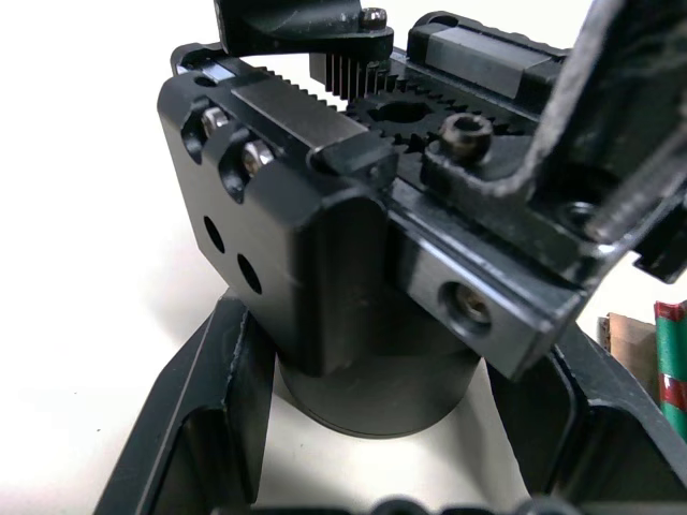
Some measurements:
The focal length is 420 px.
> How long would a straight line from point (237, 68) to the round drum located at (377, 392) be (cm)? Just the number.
5.8
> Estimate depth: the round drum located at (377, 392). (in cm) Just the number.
7.3
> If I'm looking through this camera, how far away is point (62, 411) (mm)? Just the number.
88
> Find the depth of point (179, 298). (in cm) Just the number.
10.6
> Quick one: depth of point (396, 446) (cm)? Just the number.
8.6
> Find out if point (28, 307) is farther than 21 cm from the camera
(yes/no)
No
